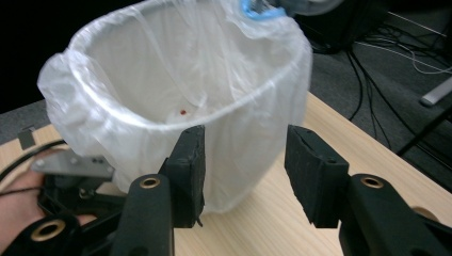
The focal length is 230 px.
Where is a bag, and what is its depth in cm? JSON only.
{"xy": [161, 80], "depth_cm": 33.9}
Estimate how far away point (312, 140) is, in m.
0.09
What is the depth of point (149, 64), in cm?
30.8
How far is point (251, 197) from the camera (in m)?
0.37
